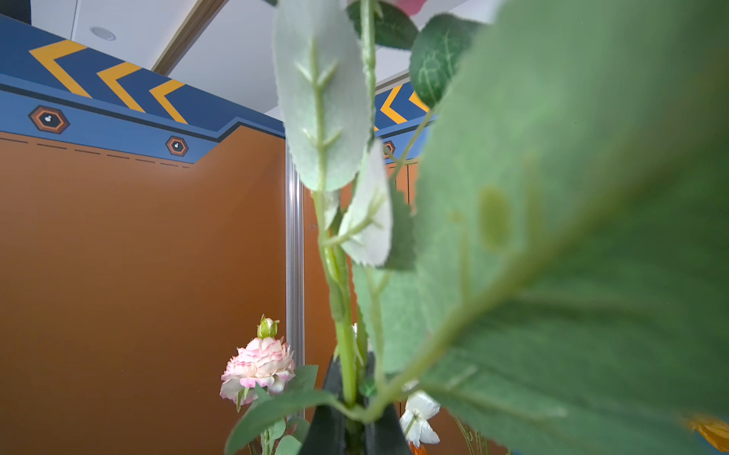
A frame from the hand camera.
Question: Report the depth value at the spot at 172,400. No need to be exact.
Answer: Approx. 60cm.

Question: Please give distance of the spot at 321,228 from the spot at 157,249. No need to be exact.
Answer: Approx. 67cm.

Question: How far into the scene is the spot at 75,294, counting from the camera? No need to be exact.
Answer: Approx. 48cm.

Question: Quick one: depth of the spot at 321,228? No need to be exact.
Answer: Approx. 9cm.

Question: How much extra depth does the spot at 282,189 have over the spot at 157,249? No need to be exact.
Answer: Approx. 27cm.

